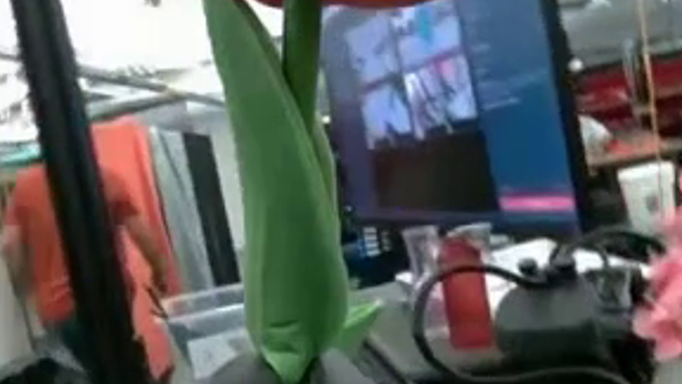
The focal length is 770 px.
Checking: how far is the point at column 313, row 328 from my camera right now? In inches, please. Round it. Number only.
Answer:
4
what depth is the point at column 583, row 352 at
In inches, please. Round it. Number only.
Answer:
18
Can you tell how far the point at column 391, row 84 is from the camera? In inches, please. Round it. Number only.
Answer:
47
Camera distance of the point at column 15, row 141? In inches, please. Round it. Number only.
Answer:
163
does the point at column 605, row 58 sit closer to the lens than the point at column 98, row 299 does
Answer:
no
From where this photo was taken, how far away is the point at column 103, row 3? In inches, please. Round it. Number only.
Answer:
167
